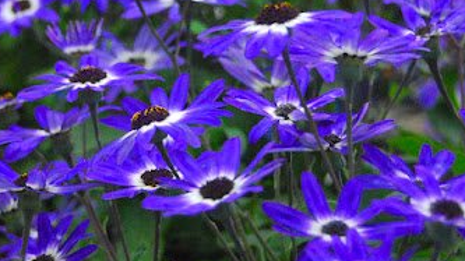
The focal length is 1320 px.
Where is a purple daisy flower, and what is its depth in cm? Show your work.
Pixel: (266, 30)
Endpoints: (197, 46), (347, 13)
Size in the image = √((347 - 197)² + (46 - 13)²) = 154 px
Actual size ≈ 5.5 cm
Depth = focal length × actual size / size in the image = 1320 × 5.5 / 154 = 47.1 cm
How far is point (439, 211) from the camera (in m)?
0.409
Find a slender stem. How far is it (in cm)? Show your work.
Pixel: (310, 120)
Endpoints: (285, 46), (338, 190)
Size in the image = √((338 - 285)² + (190 - 46)²) = 153 px
Actual size ≈ 5.1 cm
Depth = focal length × actual size / size in the image = 1320 × 5.1 / 153 = 44.0 cm
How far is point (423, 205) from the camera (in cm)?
41.5
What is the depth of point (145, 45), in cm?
60.1
